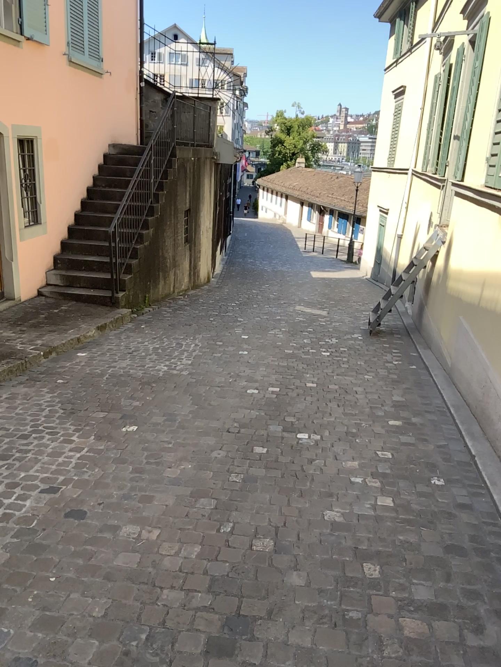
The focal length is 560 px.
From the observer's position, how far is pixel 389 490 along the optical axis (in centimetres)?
299

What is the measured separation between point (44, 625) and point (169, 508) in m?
0.87

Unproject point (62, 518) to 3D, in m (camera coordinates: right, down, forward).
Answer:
(-0.88, 0.87, 2.59)

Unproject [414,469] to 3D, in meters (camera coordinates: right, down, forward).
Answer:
(0.96, 0.81, 3.26)

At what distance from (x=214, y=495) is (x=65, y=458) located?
0.96 meters

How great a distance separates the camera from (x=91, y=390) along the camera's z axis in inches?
175

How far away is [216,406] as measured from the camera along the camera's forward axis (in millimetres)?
4211

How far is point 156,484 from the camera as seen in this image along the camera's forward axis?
2953 millimetres

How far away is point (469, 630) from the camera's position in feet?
6.42

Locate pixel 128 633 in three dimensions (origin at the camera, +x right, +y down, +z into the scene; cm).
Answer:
(-42, 103, 189)

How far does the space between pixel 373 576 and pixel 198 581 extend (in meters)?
0.70

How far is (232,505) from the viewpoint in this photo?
9.07ft

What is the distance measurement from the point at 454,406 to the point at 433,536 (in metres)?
2.01

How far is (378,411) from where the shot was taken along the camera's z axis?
422 centimetres

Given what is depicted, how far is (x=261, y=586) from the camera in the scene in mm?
2160

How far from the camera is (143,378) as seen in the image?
486 cm

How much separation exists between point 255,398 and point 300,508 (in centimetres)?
171

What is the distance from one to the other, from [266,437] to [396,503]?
1.04 m
